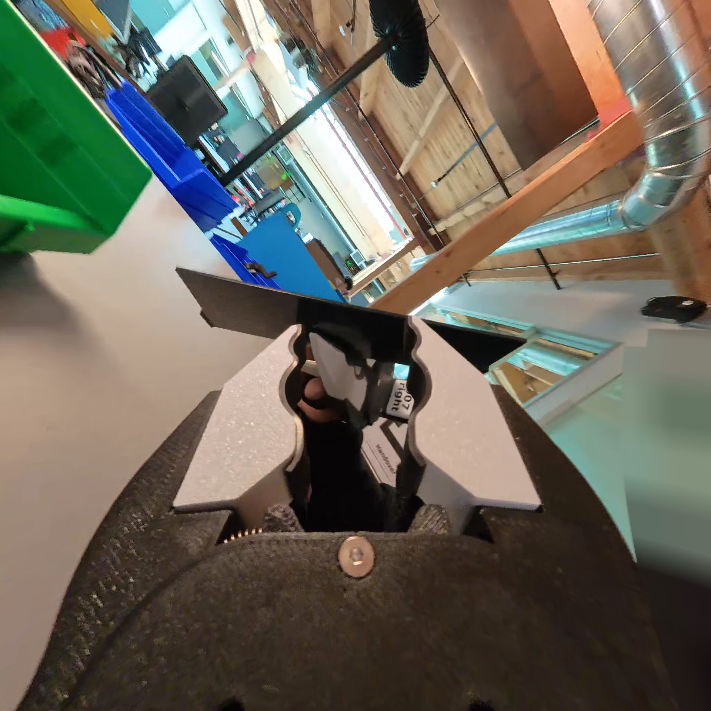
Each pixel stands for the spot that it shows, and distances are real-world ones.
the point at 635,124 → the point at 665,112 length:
0.396 metres
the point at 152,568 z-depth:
0.053 metres
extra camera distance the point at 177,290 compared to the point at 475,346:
0.196 metres
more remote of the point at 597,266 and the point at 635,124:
the point at 597,266
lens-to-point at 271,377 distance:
0.097 metres
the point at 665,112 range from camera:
1.306 metres
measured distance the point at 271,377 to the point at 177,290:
0.339 metres
